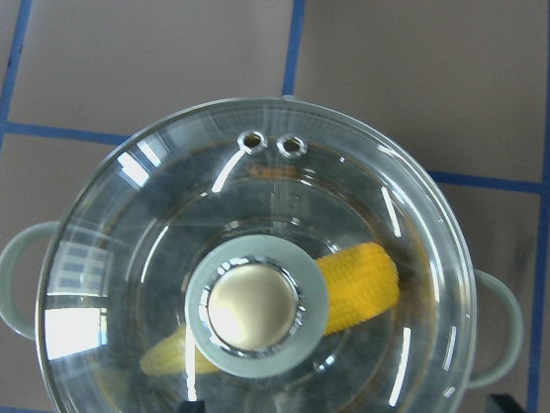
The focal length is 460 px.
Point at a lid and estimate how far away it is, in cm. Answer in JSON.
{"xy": [260, 261], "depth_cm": 19.7}
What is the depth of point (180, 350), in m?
0.30
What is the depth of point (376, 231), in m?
0.31
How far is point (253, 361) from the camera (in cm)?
20.3
